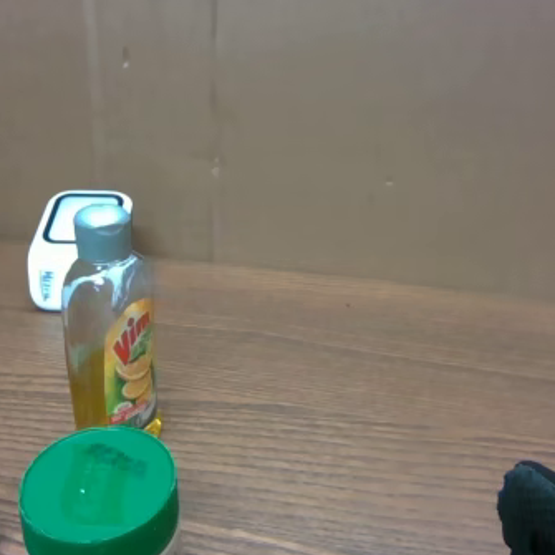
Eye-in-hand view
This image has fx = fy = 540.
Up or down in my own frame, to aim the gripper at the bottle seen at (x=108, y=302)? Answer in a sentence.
For pointing at the bottle seen at (x=108, y=302), the required vertical shift in the gripper's own frame is down.
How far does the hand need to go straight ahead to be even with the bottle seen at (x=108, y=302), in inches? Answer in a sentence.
Depth-wise, along the approach, the bottle seen at (x=108, y=302) lies in front of the fingers by 7.8 inches.
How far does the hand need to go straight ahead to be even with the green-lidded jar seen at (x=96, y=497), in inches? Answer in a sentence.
Depth-wise, along the approach, the green-lidded jar seen at (x=96, y=497) lies in front of the fingers by 3.5 inches.
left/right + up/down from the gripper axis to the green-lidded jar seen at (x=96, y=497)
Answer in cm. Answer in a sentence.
The sideways and vertical offset from the gripper's axis to the green-lidded jar seen at (x=96, y=497) is 6.1 centimeters left and 9.6 centimeters down.
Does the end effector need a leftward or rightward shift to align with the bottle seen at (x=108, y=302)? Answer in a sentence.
Relative to my fingers, the bottle seen at (x=108, y=302) is on my left.
